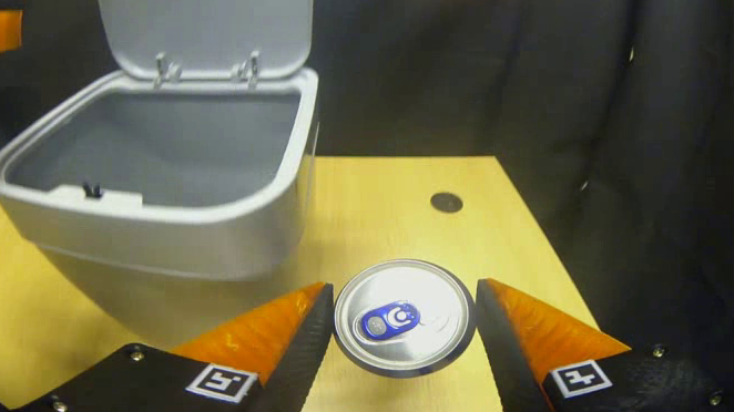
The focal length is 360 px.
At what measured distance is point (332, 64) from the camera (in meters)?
0.532

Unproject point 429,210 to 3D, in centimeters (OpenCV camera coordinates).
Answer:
(9.8, 1.0, 55.7)

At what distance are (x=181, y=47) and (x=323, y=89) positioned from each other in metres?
0.342

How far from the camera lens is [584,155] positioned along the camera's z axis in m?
0.720

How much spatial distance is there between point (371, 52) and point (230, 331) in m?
0.530

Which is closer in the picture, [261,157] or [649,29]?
[261,157]

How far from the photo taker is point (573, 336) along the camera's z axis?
9.7 centimetres

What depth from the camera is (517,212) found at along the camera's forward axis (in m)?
0.571

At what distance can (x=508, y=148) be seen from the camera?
2.271 ft

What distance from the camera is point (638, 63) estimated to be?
48.9 centimetres

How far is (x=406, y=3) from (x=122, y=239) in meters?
0.525

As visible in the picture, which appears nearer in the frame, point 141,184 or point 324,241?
point 141,184

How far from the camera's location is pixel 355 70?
0.544 meters

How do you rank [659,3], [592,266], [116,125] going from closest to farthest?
[116,125] → [659,3] → [592,266]

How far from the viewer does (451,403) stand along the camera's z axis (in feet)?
1.053

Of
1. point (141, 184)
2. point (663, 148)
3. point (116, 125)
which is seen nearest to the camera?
point (116, 125)

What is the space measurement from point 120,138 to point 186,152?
0.074 metres

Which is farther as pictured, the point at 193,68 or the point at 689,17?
the point at 689,17

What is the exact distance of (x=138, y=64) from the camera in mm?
244

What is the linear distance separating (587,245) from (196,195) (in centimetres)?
84.7

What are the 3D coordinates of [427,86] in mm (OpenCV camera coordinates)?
(104, -234, 579)

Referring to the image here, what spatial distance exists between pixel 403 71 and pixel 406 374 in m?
0.542

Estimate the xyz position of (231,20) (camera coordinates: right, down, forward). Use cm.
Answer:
(-11.3, -15.8, 23.0)
